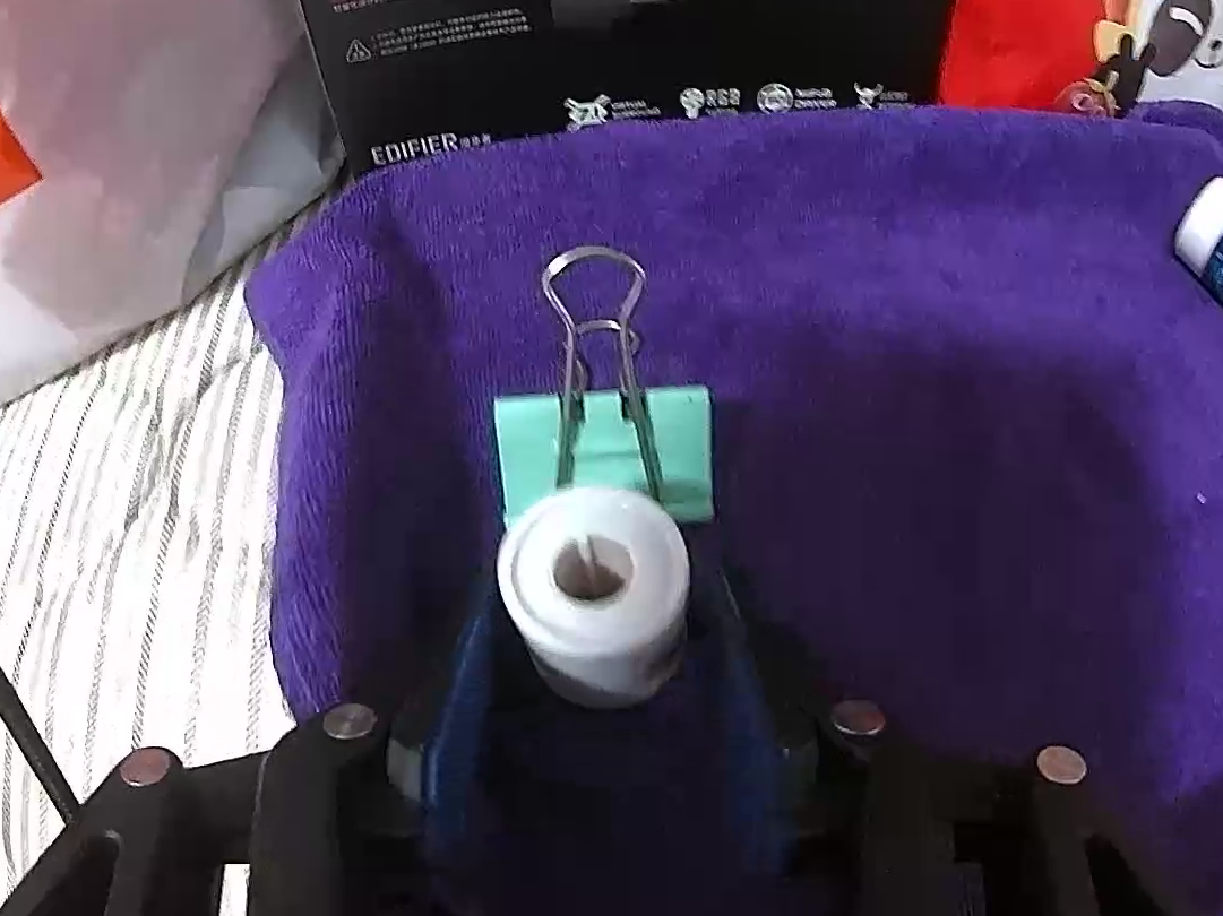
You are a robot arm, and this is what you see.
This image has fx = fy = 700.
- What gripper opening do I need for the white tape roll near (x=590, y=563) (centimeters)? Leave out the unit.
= 2.7
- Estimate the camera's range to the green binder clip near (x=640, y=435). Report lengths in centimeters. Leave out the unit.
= 13.2
